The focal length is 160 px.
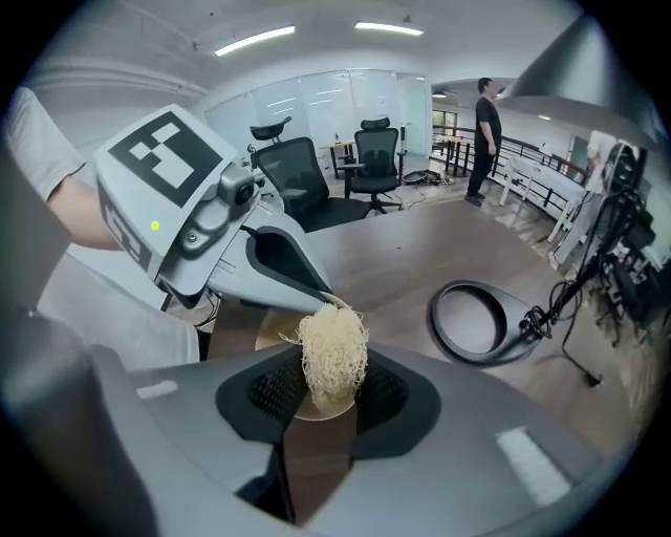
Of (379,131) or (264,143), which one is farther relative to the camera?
(264,143)

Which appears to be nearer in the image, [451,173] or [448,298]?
[448,298]

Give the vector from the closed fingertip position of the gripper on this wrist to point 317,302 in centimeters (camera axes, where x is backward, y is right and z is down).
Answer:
(-2.7, -0.7, -1.9)

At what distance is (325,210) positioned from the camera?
1.176m

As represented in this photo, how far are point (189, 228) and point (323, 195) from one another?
1314 millimetres

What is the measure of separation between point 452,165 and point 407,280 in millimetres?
4182

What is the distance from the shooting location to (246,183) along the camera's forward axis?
94 millimetres

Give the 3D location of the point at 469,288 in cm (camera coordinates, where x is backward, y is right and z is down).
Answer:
(-22.7, 23.9, 4.5)

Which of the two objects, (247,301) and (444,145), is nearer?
(247,301)

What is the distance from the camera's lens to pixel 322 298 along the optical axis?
0.140 metres

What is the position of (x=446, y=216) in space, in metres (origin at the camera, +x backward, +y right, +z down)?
(-0.395, 0.328, -0.137)

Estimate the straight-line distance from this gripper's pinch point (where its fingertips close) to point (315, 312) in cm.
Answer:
2.8

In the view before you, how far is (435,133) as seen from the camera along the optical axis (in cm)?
306.4

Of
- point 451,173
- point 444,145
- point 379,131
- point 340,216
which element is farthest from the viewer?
point 444,145

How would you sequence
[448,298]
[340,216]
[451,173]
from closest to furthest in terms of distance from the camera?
[448,298]
[340,216]
[451,173]

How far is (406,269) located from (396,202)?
1.996 m

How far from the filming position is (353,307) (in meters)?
0.255

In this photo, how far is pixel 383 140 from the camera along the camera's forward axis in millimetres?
1457

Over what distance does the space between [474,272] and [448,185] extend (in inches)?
115.12

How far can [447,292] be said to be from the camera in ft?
0.772

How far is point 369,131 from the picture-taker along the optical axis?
4.841 feet

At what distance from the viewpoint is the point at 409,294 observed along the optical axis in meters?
0.254

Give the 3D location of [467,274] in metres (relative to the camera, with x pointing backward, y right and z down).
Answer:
(-0.254, 0.260, 0.021)

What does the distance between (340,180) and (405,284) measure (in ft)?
10.676

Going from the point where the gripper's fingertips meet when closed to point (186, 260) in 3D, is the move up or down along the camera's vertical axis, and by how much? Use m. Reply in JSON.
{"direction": "up", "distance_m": 0.055}

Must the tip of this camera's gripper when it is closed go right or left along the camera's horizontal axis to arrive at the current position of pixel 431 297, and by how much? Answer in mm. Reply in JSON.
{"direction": "right", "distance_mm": 173}

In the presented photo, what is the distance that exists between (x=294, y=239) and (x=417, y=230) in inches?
13.52
